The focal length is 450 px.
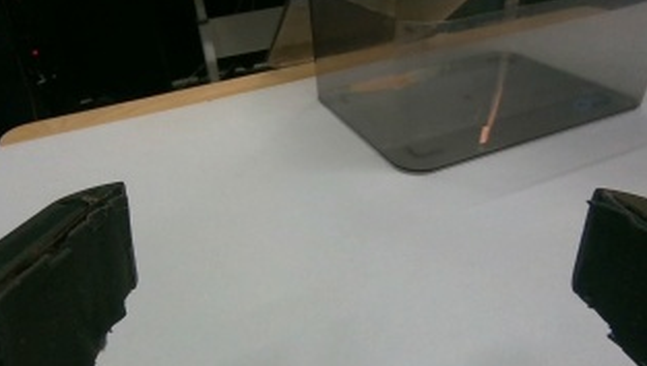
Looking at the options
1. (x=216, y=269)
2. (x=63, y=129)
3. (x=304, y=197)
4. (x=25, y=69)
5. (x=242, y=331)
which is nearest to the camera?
(x=242, y=331)

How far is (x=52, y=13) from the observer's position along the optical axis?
1689mm

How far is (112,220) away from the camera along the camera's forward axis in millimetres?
81

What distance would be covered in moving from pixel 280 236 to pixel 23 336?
0.198 m

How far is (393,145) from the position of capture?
299 millimetres

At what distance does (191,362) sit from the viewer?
0.191 metres

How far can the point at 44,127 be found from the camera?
0.453 meters

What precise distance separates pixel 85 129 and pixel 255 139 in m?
0.161

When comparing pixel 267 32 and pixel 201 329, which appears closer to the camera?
pixel 201 329

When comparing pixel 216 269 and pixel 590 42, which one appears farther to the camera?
pixel 590 42

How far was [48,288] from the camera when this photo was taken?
6.4 centimetres

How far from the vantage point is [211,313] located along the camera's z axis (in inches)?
8.40

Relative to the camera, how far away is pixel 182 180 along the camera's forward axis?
31.2 cm

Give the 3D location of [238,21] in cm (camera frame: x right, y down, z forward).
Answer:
(-33.1, -62.8, 174.3)

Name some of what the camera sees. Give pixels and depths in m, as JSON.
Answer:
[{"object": "box", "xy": [495, 52], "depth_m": 0.269}]

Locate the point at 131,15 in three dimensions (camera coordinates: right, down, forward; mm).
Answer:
(-681, -592, 1569)

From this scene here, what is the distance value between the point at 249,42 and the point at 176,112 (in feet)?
4.881

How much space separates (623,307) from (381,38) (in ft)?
0.741
